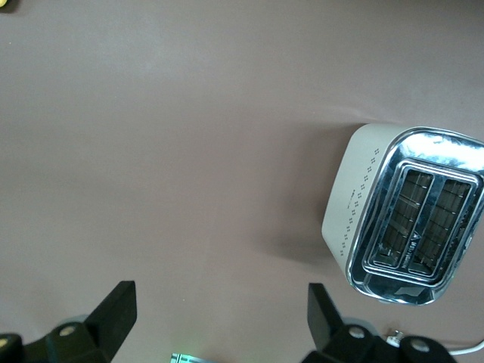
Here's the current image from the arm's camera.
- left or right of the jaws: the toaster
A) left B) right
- B)
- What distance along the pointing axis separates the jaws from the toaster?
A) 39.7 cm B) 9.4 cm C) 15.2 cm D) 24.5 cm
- D)
